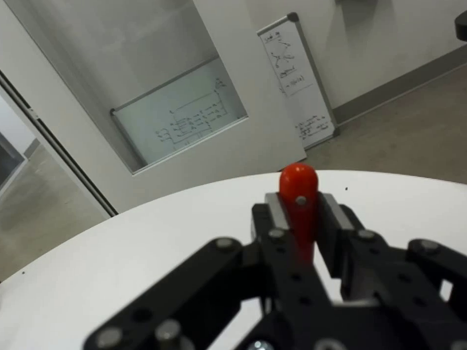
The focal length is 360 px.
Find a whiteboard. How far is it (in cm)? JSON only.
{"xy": [297, 83], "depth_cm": 167.1}
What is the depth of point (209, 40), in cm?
152.8
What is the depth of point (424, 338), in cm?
7.5
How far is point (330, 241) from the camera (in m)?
0.14
